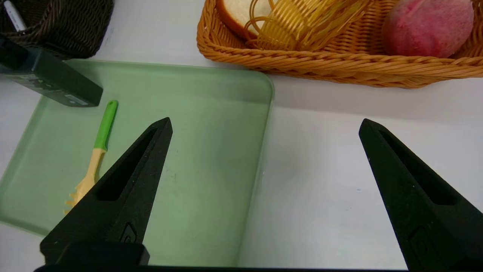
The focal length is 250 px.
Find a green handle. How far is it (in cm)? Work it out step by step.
Position in the image: (109, 113)
Edge pixels: (100, 148), (112, 100)
Size in pixels = √((112 - 100)² + (148 - 100)²) = 49 px
True size ≈ 7.5 cm
Distance from the camera = focal length × true size / size in pixels = 250 × 7.5 / 49 = 38.3 cm
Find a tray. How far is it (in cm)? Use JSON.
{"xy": [215, 101], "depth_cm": 33.6}
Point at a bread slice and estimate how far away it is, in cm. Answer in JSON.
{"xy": [232, 18], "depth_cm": 26.9}
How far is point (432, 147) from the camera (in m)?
0.263
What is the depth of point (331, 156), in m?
0.282
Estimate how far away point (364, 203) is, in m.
0.259
